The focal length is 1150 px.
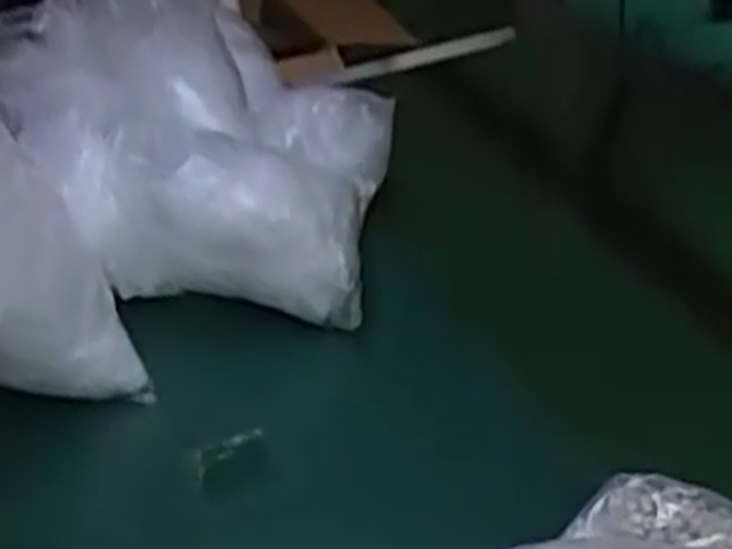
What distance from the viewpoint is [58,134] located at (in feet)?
2.963

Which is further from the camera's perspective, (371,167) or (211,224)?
(371,167)

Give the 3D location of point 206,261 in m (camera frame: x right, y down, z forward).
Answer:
(-0.116, -0.009, 0.864)

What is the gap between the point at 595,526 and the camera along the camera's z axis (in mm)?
612

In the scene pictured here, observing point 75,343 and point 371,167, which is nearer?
point 75,343

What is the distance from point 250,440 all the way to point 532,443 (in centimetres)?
22.5

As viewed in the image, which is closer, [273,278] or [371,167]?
[273,278]

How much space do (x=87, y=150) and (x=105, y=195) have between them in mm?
44

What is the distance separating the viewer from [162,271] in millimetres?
880

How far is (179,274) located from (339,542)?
0.237 meters

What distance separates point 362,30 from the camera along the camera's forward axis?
1963 millimetres

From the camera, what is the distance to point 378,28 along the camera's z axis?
1.976m

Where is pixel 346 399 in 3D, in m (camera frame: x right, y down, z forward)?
(-0.014, 0.095, 0.869)

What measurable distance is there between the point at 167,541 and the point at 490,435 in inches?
11.40

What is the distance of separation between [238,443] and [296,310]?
0.113 meters

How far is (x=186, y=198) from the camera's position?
852 millimetres

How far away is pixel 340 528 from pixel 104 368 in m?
0.212

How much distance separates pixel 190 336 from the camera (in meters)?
0.900

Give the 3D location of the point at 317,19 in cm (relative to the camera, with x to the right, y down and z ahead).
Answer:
(-7.6, -41.1, 191.8)

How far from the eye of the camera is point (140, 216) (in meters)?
0.865

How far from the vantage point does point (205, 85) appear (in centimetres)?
92.5
